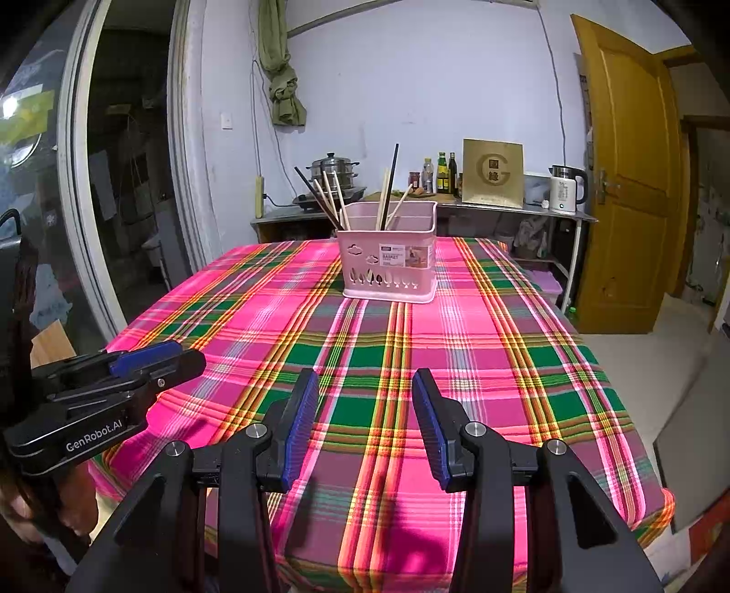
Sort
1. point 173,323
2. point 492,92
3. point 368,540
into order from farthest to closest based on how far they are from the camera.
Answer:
point 492,92
point 173,323
point 368,540

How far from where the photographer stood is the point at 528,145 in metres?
1.27

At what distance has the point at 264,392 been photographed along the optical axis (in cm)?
27.2

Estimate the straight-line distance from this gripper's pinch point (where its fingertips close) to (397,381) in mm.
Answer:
154

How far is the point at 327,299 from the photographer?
0.45 m

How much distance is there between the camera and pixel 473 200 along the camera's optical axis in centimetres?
118.0

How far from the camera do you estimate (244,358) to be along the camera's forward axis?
324 mm

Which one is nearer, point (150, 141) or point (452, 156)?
point (452, 156)

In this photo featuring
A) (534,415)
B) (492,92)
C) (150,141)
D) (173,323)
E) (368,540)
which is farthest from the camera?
(150,141)

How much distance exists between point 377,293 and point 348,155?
1.50 metres

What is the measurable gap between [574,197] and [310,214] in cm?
132.6

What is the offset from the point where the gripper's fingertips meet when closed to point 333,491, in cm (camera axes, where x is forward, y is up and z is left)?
(4.4, -9.9, 2.3)

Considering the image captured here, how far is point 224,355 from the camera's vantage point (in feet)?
1.09

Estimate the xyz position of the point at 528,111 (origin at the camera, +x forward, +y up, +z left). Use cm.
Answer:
(116.2, 117.5, -99.2)

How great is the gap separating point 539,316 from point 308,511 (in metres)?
0.37

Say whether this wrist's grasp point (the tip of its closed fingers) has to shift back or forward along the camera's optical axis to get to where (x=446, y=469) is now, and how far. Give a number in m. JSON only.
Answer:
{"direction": "back", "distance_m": 0.063}

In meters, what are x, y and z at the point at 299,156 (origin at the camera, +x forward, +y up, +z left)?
(1.676, 1.012, 0.433)

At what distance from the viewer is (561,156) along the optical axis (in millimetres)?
1224

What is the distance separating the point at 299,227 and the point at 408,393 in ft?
4.85

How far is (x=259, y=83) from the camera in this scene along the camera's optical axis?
3.938ft

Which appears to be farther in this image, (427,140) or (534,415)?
(427,140)

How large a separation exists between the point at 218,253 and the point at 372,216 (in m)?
1.14

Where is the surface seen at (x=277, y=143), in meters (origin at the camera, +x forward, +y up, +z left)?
(1.509, 1.033, 0.545)

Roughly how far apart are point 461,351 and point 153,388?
29.4 cm

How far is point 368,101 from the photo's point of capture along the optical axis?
1403mm

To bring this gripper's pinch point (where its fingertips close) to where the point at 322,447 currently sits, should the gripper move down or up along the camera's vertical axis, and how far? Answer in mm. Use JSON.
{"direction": "down", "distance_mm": 80}

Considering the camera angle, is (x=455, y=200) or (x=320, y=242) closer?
(x=320, y=242)
